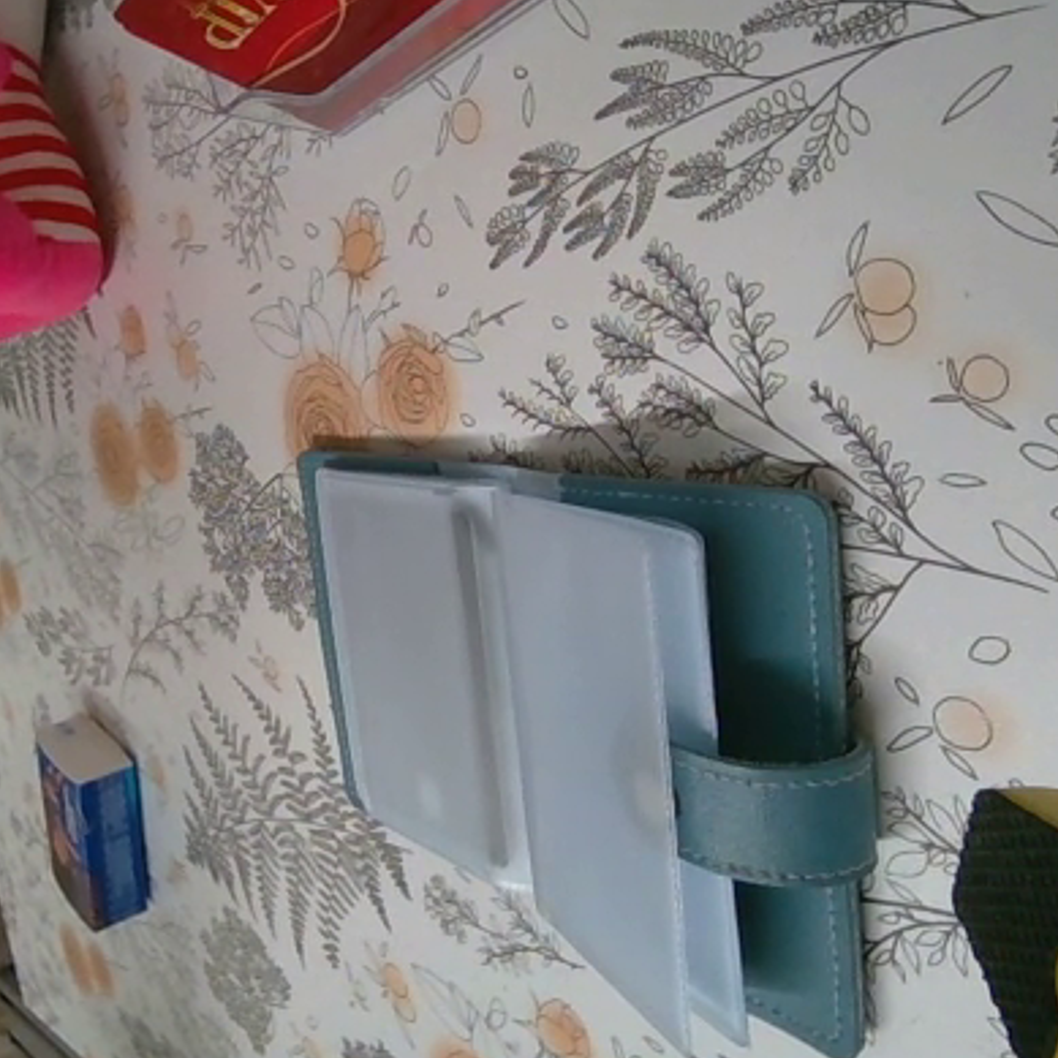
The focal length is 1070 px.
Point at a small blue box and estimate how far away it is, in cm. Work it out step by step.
Location: (99, 822)
Edge pixels: (81, 714), (109, 927)
Size in pixels = √((109 − 81)² + (927 − 714)²) = 215 px
Physical size ≈ 9.0 cm
Distance = focal length × physical size / size in pixels = 1070 × 9.0 / 215 = 44.8 cm
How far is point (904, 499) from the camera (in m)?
0.167
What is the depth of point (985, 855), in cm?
9.1
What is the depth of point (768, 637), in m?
0.180
